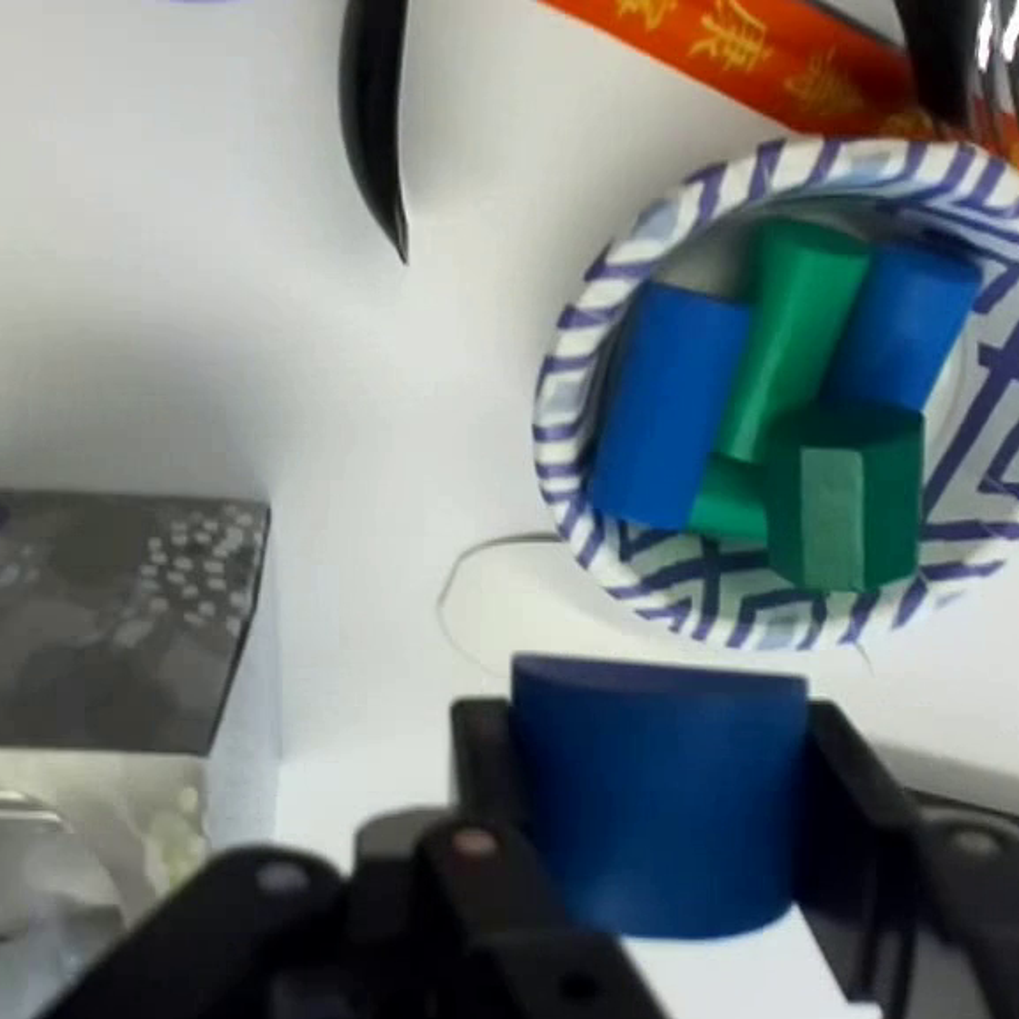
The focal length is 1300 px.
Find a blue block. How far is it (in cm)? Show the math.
Position in the image: (657, 421)
Endpoints: (632, 519), (697, 294)
Size in pixels = sqrt((697 - 632)**2 + (519 - 294)**2) = 234 px
True size ~ 6.1 cm
Depth = focal length * true size / size in pixels = 1300 * 6.1 / 234 = 33.9 cm
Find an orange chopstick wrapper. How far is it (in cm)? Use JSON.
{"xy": [807, 67], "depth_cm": 32.6}
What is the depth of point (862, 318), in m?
0.342
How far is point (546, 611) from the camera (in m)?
0.423
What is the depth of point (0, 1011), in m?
0.288
